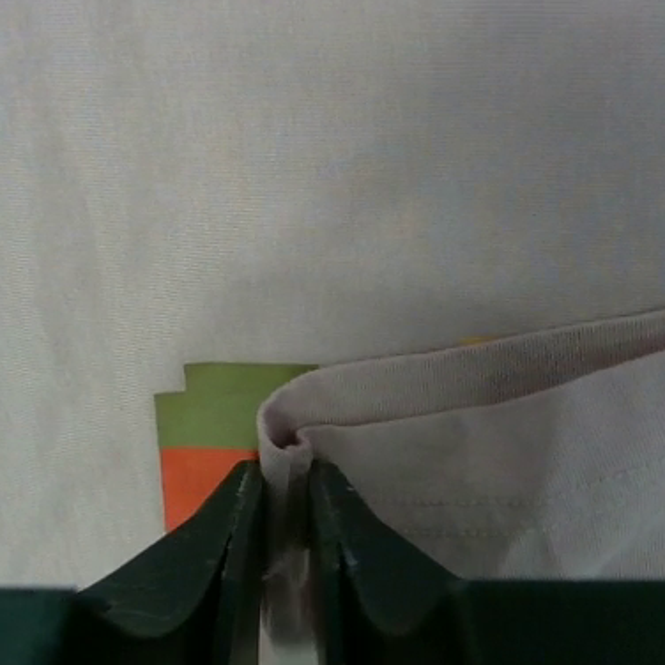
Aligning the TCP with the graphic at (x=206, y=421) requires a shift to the left.
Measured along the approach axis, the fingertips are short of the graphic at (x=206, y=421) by 1 cm.
